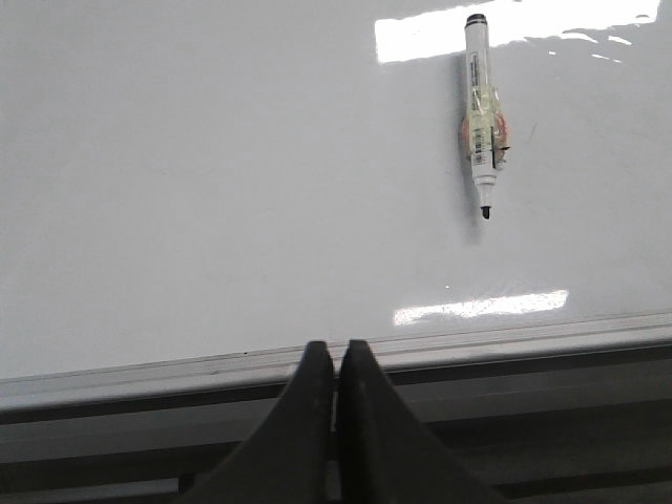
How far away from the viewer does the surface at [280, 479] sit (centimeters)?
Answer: 6.5 cm
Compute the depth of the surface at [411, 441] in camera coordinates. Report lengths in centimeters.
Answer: 7.6 cm
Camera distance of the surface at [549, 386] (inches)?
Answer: 13.2 in
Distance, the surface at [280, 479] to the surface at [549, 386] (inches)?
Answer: 12.3 in
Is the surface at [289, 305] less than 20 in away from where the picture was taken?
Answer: Yes
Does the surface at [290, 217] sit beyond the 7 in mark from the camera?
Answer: Yes
